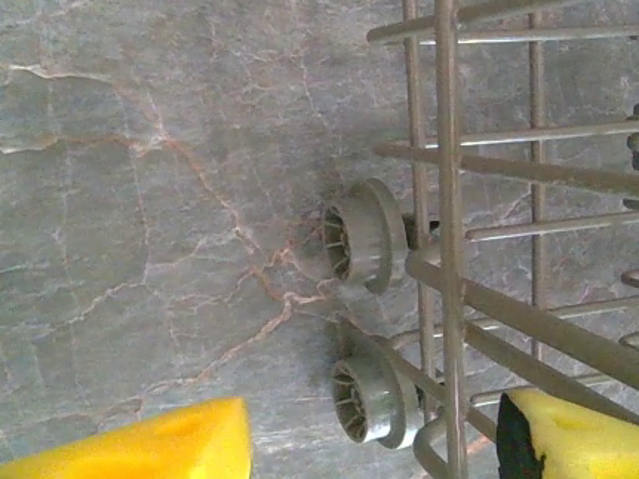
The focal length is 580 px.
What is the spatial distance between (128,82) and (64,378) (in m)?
0.087

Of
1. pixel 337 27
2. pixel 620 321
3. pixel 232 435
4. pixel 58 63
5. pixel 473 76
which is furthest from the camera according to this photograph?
pixel 620 321

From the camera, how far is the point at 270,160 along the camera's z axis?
0.606 ft

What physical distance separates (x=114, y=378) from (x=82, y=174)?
6.1 cm

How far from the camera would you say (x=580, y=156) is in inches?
9.12

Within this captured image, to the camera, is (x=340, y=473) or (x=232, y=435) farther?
(x=340, y=473)

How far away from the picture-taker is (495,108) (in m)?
0.212

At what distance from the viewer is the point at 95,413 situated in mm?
180

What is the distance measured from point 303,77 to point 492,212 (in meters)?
0.090

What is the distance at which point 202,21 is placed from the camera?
0.556 ft

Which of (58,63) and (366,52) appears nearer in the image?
(58,63)

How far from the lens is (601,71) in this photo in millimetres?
227

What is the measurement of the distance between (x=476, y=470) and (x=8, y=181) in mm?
201

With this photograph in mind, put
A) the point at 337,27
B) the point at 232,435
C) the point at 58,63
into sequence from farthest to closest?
the point at 337,27, the point at 58,63, the point at 232,435

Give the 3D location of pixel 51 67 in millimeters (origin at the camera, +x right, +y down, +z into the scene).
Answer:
(-71, -46, 158)

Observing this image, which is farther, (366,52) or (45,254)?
(366,52)

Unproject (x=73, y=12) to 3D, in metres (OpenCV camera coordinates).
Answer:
(-0.066, -0.061, 0.157)

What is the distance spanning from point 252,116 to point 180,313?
0.064m

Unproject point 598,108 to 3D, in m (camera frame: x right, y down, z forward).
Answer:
(0.116, -0.054, 0.230)

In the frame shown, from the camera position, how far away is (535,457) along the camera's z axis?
71 millimetres

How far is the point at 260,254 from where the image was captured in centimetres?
18.9

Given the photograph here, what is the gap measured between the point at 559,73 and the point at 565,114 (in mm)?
17

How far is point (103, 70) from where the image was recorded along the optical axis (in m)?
0.163
